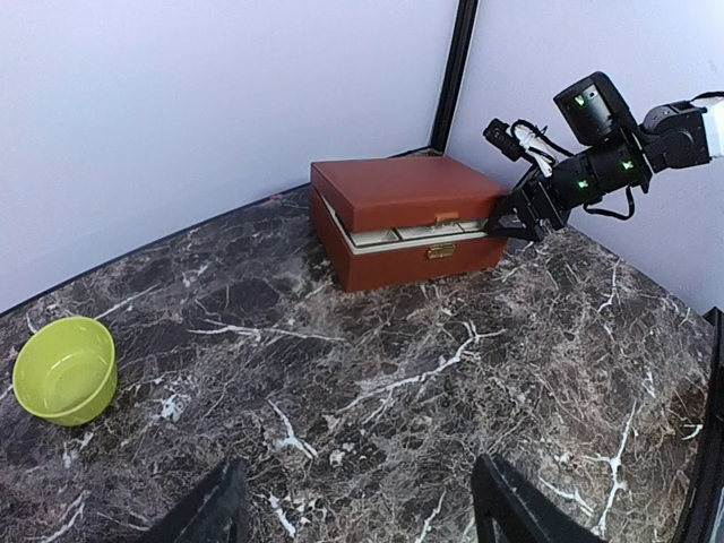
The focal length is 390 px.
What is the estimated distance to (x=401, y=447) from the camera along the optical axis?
321 mm

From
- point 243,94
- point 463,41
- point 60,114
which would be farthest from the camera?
point 463,41

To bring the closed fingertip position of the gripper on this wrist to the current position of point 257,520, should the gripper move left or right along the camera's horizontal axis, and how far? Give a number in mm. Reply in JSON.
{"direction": "left", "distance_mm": 78}

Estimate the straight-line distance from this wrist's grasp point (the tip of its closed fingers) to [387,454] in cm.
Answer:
24.7

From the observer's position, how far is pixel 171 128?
17.49 inches

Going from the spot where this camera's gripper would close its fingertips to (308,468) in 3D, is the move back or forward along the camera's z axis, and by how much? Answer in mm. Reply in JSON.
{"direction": "forward", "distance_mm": 205}

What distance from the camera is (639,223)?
1.986 feet

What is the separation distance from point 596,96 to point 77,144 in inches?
22.71

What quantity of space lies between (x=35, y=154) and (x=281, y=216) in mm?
355

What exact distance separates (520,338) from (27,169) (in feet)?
2.04

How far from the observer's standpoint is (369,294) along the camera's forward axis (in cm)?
46.2

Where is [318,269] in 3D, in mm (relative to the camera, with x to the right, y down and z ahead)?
(-43, -4, 488)

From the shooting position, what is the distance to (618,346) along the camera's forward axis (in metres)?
0.43

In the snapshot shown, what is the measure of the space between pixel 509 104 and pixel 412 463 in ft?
2.38

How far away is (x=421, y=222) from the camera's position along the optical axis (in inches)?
17.46

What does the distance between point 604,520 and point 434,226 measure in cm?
37.7

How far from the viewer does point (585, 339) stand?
43.9 centimetres

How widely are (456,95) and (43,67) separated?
79.3cm

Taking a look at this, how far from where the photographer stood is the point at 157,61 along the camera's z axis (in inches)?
14.92

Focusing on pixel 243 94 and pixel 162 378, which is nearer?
pixel 162 378

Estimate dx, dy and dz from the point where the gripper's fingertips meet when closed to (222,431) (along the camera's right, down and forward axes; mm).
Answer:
(-118, 87, 220)

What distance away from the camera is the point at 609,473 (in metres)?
0.30

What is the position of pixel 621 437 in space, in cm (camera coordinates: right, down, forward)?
(29.8, 18.1, 33.1)

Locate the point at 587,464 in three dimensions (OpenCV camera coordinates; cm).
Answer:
(23.7, 19.3, 30.9)

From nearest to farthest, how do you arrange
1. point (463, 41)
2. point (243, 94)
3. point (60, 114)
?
point (60, 114) < point (243, 94) < point (463, 41)

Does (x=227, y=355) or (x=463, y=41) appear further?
(x=463, y=41)

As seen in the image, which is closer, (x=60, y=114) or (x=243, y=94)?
(x=60, y=114)
